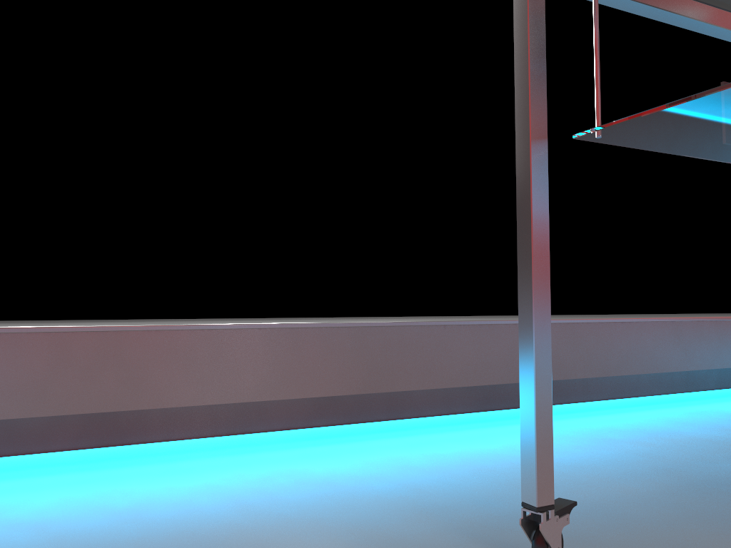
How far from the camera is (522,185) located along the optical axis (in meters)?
0.69

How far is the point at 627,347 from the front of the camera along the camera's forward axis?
171cm

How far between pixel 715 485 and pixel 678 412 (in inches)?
29.9

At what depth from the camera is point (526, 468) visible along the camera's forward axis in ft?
2.20

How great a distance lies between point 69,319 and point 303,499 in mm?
1186

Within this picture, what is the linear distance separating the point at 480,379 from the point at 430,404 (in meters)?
0.22

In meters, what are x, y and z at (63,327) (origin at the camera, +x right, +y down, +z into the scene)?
(-0.52, 0.09, 1.09)

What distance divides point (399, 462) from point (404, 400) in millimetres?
465

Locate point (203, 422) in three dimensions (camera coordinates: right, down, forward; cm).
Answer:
(-36, 33, 139)

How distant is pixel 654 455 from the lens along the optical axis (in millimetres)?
1206

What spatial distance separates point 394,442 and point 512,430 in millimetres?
305

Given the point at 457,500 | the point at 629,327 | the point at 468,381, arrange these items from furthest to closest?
the point at 629,327 > the point at 468,381 > the point at 457,500

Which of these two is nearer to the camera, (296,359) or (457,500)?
(457,500)

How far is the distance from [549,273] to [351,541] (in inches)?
15.7

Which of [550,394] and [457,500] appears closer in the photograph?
[550,394]

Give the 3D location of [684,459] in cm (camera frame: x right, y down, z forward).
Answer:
(59, 34, 117)

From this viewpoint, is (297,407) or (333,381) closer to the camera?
(333,381)

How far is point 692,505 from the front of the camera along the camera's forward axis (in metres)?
0.90

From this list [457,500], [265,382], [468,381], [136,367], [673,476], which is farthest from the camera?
[468,381]

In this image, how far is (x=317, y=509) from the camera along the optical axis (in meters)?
0.89

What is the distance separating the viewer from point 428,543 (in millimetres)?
760

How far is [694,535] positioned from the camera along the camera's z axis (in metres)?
0.78

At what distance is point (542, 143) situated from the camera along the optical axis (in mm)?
683
